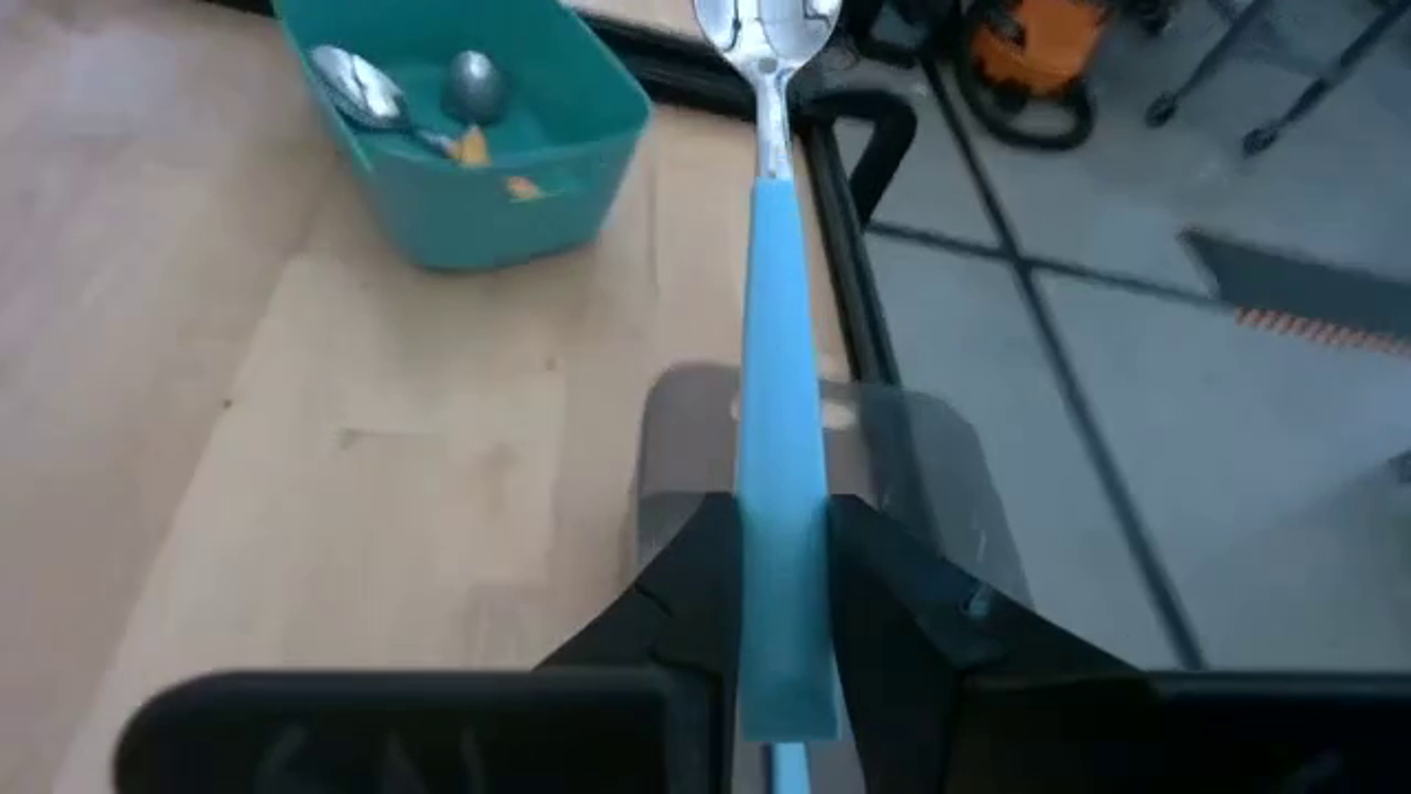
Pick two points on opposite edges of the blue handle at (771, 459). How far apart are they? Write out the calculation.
Physical size ≈ 1.3 cm
Endpoints: (737, 460), (823, 459)
Size in pixels = √((823 - 737)² + (460 - 459)²) = 86 px
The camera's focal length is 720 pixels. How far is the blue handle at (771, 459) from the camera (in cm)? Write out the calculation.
Depth = focal length · physical size / size in pixels = 720 · 1.3 / 86 = 10.9 cm
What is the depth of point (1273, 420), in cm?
197.6
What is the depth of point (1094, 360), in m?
1.911
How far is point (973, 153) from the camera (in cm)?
245.6
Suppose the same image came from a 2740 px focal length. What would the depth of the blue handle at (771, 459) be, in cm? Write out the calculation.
Depth = focal length · physical size / size in pixels = 2740 · 1.3 / 86 = 41.4 cm
